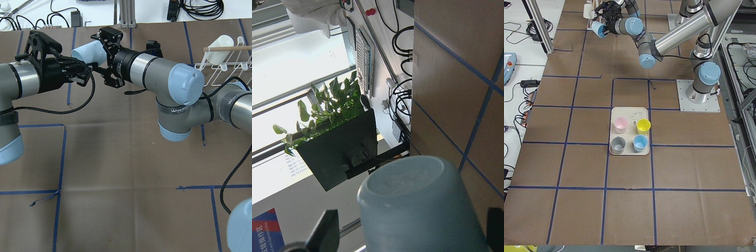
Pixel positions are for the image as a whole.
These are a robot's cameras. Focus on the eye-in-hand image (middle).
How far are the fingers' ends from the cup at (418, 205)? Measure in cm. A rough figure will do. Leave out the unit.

5

